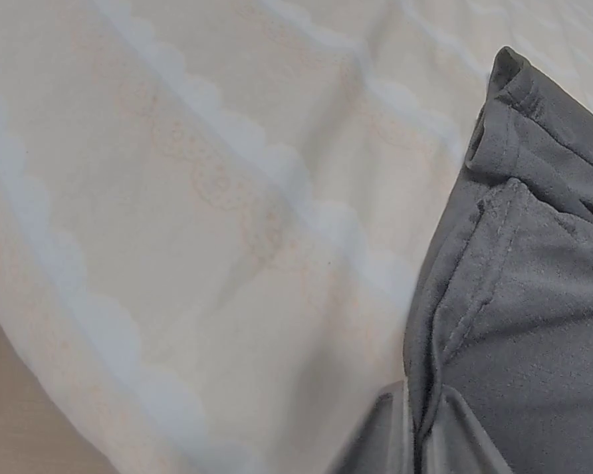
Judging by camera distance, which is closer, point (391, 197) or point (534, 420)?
point (534, 420)

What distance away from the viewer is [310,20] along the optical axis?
17.7 centimetres

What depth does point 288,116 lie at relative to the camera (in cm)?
14.3

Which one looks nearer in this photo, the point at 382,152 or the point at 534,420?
the point at 534,420

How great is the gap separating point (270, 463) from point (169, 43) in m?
0.176

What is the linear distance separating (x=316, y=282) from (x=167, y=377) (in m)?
0.053

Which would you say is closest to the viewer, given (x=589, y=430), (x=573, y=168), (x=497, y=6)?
(x=589, y=430)

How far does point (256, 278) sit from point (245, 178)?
3.8 centimetres

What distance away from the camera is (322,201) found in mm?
127

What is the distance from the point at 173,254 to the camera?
114mm

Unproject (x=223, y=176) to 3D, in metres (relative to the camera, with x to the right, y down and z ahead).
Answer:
(-0.027, -0.021, 0.128)

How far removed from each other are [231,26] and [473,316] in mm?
178

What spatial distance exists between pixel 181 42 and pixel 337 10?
0.094 meters

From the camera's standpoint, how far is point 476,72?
175mm

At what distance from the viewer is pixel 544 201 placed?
129mm

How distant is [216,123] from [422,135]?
9.0cm

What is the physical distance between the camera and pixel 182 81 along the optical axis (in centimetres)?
14.7

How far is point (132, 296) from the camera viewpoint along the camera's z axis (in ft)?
0.350

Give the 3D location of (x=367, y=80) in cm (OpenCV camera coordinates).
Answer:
(3.2, -7.8, 15.9)

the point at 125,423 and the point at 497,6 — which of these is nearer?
the point at 125,423

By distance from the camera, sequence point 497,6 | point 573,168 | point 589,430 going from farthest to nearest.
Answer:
point 497,6, point 573,168, point 589,430

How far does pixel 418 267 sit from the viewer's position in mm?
119

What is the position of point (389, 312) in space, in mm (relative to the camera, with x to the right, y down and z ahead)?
(30, 25, 111)
